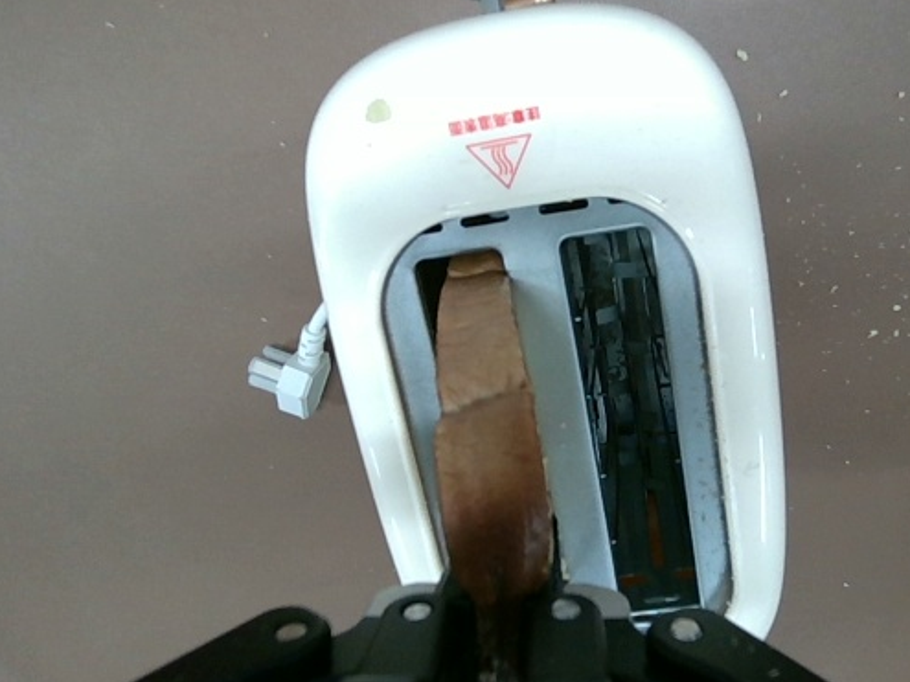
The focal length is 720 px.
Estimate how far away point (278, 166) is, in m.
0.356
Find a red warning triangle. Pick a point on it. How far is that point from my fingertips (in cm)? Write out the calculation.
Where the fingertips would meet: pixel (509, 554), depth ≈ 16.4 cm
Red warning triangle: pixel (500, 157), depth ≈ 18.7 cm
Ahead = object depth - fingertip depth = 18.7 - 16.4 = 2.3 cm
Right of the fingertips ≈ -0.4 cm
Down from the fingertips ≈ -9.6 cm
Distance = sqrt(ahead^2 + right^2 + down^2) = sqrt(2.3^2 + (-0.4)^2 + (-9.6)^2) = 9.9 cm
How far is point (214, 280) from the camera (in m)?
0.375
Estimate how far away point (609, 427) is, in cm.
22.0
